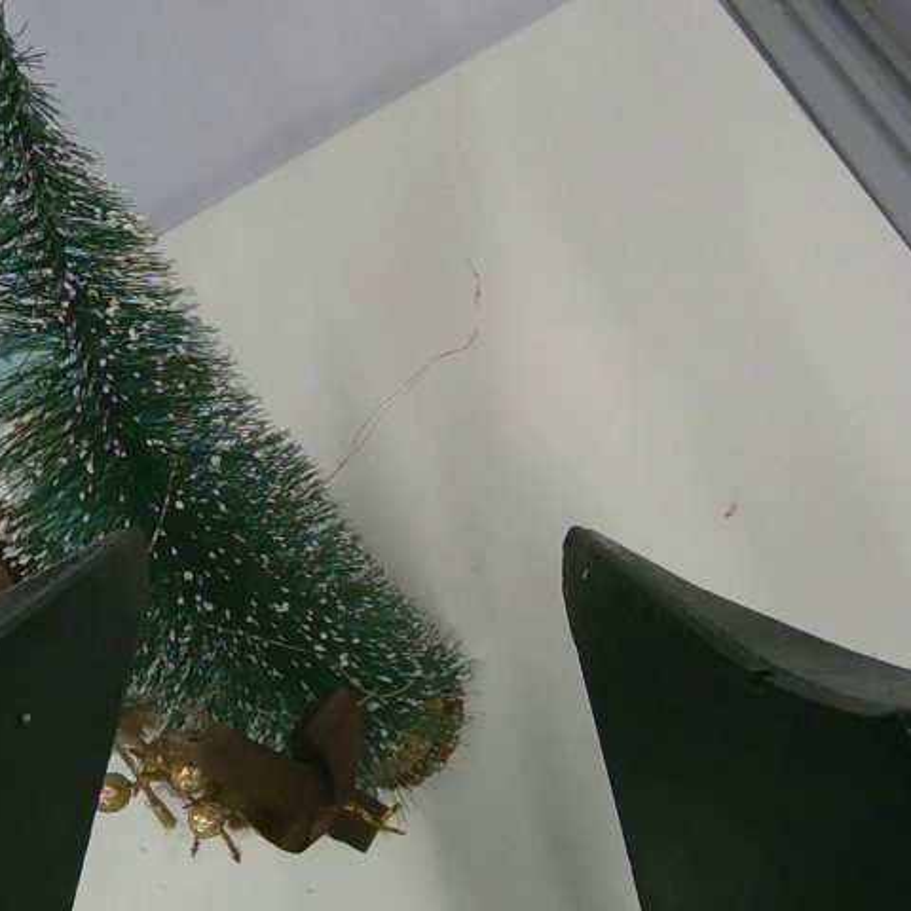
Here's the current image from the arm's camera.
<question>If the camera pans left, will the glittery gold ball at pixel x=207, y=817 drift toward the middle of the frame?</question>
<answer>Yes.</answer>
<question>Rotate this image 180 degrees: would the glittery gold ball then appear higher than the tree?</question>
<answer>Yes.</answer>
